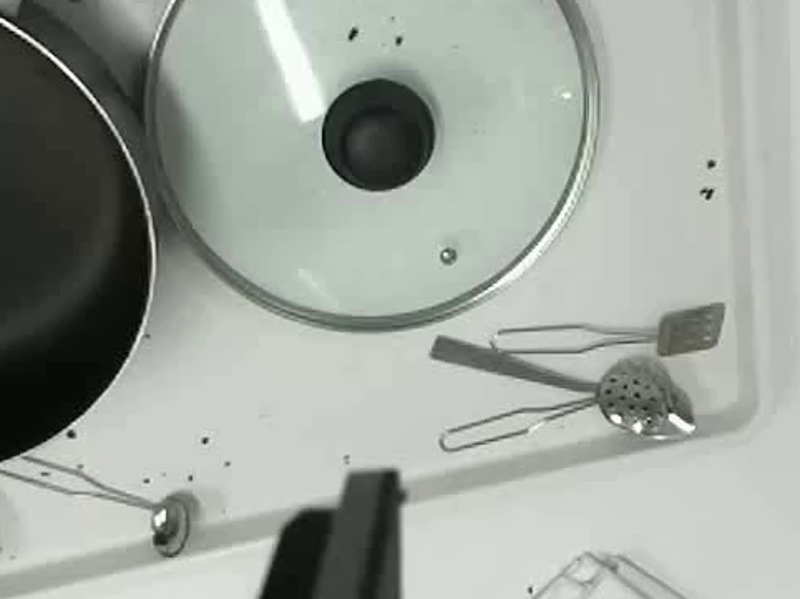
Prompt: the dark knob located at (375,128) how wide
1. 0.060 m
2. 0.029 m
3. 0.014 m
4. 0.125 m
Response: 1.

